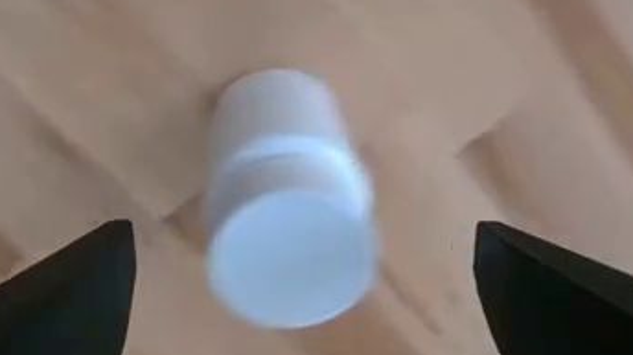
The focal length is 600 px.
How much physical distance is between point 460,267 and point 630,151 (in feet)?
0.222

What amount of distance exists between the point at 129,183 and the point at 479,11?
0.392ft

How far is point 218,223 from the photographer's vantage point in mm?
121

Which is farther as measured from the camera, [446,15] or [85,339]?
[446,15]

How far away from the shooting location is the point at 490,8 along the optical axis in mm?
177

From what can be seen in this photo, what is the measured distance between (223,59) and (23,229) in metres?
0.090

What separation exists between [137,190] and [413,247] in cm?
9.7

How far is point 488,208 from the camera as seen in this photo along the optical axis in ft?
0.695

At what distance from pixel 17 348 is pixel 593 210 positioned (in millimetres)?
201

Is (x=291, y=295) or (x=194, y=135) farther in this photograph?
(x=194, y=135)

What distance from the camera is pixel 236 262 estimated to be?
0.401 ft

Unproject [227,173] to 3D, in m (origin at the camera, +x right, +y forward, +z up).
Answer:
(-0.020, 0.132, 0.001)

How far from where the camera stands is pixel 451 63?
0.602 feet

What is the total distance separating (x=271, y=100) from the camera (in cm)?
15.4

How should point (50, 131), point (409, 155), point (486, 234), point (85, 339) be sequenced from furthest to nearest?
point (409, 155) > point (50, 131) > point (486, 234) > point (85, 339)

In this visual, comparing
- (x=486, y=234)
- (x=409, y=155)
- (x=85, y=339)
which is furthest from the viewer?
(x=409, y=155)

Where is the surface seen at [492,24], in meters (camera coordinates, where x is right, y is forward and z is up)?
(0.051, 0.179, 0.045)

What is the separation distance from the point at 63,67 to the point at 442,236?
137 mm

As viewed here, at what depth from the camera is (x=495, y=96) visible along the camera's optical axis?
0.191 metres

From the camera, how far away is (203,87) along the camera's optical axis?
0.579 ft

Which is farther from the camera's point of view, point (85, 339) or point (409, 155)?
point (409, 155)

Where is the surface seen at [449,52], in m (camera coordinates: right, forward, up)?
(0.039, 0.182, 0.038)

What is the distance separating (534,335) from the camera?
9.2 centimetres
